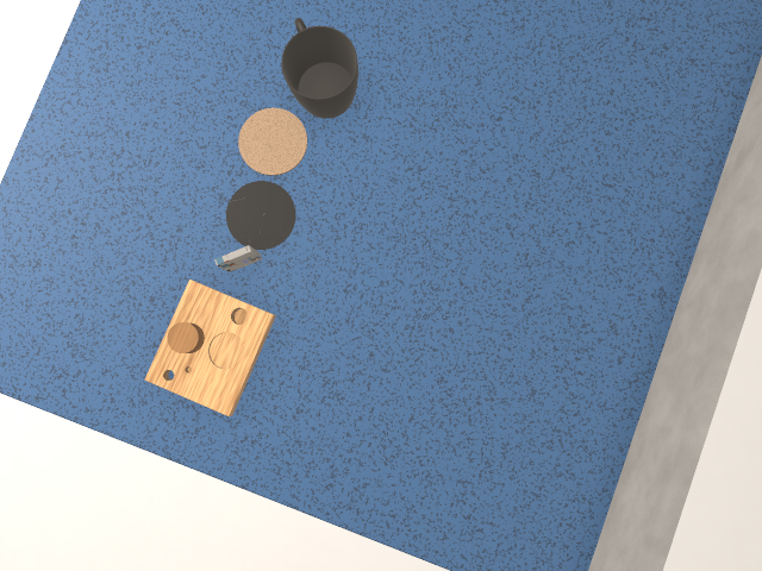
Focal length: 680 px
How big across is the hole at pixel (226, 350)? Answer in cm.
4.8 cm.
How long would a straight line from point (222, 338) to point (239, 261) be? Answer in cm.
10.7 cm.
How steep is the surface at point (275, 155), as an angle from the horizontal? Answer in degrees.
0°.
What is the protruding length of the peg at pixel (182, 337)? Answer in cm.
2.8 cm.
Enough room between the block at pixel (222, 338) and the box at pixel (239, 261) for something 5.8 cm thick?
No.
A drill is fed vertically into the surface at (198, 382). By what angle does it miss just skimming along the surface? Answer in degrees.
90°.
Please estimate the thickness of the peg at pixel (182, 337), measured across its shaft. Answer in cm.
4.0 cm.
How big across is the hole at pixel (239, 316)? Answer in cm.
2.2 cm.
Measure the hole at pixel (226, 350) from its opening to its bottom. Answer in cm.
0.7 cm.
